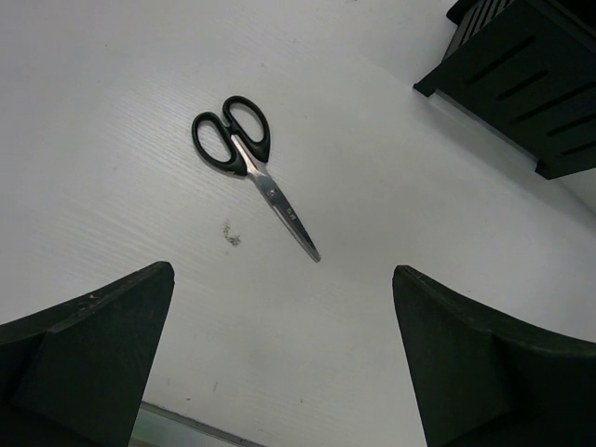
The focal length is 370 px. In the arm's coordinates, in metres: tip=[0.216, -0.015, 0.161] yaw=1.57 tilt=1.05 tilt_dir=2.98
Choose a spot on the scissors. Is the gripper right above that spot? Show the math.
Scissors: at (249, 155)
Spot straight below the gripper: (234, 276)
Error right in the picture ≈ 0.008 m
Error up in the picture ≈ 0.100 m
Picture right, in the arm's axes = (cos(yaw), sin(yaw)) = (cos(1.57), sin(1.57)) = (0.001, 1.000)
Picture up, in the arm's axes = (-sin(yaw), cos(yaw)) = (-1.000, 0.001)
Move = error right × picture right + error up × picture up = 0.008 × (0.001, 1.000) + 0.100 × (-1.000, 0.001) = (-0.100, 0.008) m
Target = tip + move = (0.216, -0.015) + (-0.100, 0.008) = (0.116, -0.007) m
Distance to move = √((-0.100)² + 0.008²) = 0.100 m
Lined up (within 0.02 m)? 0.100 ≥ 0.02, so no
